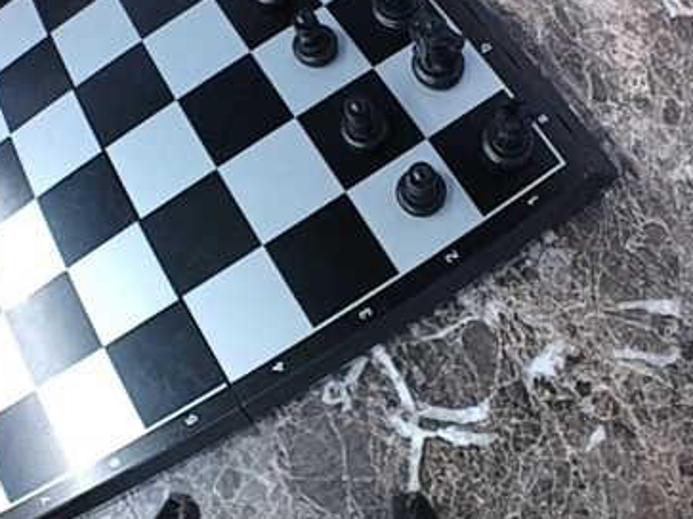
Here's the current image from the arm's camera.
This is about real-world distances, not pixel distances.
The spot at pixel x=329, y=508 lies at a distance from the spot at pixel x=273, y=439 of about 3.0cm.
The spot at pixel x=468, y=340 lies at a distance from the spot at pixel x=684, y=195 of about 9.3cm.
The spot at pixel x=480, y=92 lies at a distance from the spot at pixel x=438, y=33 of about 3.2cm.
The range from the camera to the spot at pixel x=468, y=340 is 21.2cm.
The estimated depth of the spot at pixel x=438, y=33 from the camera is 18.6cm.
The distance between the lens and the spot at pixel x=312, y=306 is 20.4cm.
